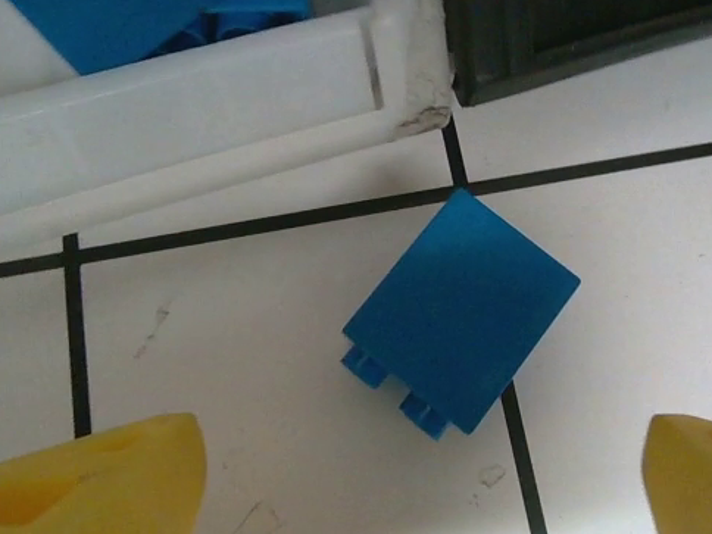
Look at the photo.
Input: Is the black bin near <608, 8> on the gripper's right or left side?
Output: The answer is right.
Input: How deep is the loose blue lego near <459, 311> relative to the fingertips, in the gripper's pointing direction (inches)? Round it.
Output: The loose blue lego near <459, 311>: 1in.
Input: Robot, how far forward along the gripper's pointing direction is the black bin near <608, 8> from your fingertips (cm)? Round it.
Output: About 6cm, forward only.
